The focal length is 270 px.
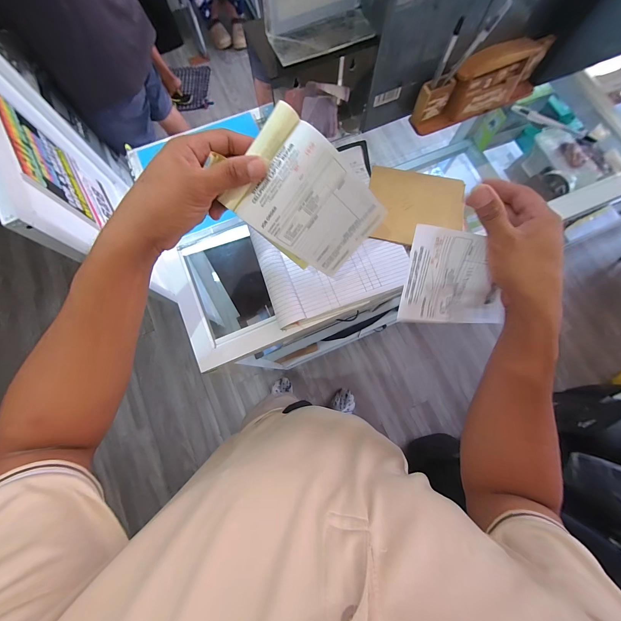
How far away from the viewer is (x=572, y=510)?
698 millimetres

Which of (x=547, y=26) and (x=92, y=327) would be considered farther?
(x=547, y=26)

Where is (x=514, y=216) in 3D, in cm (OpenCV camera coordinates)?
(22.8, -10.5, 29.8)

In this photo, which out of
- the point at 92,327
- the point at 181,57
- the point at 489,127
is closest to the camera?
the point at 92,327

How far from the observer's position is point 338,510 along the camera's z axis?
0.642ft

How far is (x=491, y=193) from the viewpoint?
0.878ft

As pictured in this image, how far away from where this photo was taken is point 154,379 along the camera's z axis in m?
1.385

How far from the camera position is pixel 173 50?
1765mm

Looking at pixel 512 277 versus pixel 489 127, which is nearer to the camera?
pixel 512 277

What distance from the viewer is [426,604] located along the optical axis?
0.149 meters

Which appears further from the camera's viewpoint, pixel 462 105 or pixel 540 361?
pixel 462 105

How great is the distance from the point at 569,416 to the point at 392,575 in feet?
4.299

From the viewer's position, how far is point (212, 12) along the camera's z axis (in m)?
1.529

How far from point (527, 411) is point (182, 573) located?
1.128ft

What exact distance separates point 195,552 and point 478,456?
322 mm

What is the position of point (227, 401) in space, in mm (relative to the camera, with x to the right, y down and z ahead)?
(-420, 457, 1344)

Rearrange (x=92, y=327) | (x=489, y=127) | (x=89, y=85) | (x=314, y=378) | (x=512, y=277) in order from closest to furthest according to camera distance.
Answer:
(x=92, y=327) → (x=512, y=277) → (x=489, y=127) → (x=89, y=85) → (x=314, y=378)

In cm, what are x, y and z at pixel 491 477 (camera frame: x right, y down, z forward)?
(21.1, 19.4, 31.1)

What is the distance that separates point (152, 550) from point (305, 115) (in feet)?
1.698

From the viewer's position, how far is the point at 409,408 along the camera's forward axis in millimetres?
1338

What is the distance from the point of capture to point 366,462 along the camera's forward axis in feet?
0.867

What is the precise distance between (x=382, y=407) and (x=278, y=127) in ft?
4.331

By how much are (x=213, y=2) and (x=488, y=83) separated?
1.931 m
